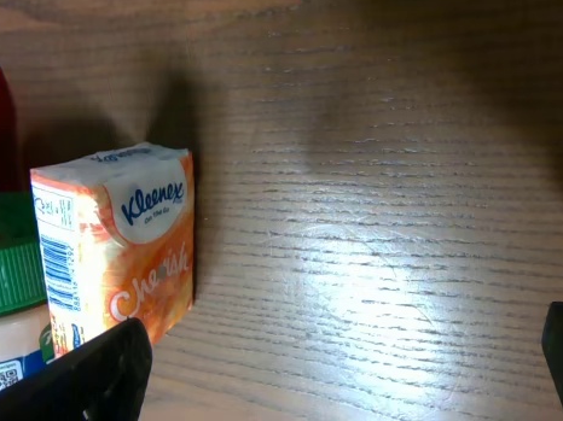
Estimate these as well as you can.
Operator: Gripper fingertips — closer to the green-lidded jar seen at <3, 332> or the barcode seen at <56, 250>?
Robot: The barcode.
